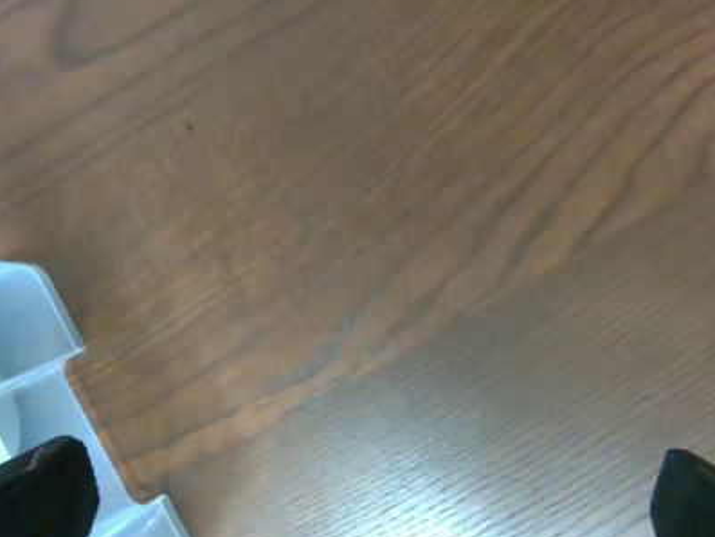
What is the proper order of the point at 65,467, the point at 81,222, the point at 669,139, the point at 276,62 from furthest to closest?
the point at 81,222 > the point at 276,62 > the point at 669,139 > the point at 65,467

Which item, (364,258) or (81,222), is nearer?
(364,258)

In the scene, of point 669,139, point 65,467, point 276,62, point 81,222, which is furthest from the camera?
point 81,222

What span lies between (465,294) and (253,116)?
0.16 metres

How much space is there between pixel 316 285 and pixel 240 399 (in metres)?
0.08

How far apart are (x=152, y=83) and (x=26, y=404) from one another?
0.695 ft

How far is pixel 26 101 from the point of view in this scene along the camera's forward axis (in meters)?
0.36

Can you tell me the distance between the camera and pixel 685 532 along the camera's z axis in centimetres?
8.2

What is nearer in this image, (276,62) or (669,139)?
(669,139)

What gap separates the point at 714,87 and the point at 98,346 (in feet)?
1.24

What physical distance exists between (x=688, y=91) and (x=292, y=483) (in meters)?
0.31

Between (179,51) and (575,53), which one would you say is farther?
(179,51)

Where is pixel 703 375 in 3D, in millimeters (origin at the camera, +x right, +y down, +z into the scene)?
(184, 57, 306)

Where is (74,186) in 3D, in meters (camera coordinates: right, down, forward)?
(-0.172, -0.050, 0.358)

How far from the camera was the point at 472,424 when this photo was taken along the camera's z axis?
1.071ft

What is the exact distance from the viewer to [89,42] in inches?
13.85

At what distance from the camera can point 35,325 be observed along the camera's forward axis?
14.16 inches

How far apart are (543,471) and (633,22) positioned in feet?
0.81

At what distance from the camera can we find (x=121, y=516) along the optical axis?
1.186ft

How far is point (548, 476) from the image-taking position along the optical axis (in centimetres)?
32.1

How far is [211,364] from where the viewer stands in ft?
1.15

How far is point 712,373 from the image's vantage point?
1.000ft

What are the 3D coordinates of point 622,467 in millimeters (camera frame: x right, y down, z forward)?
(145, 109, 315)
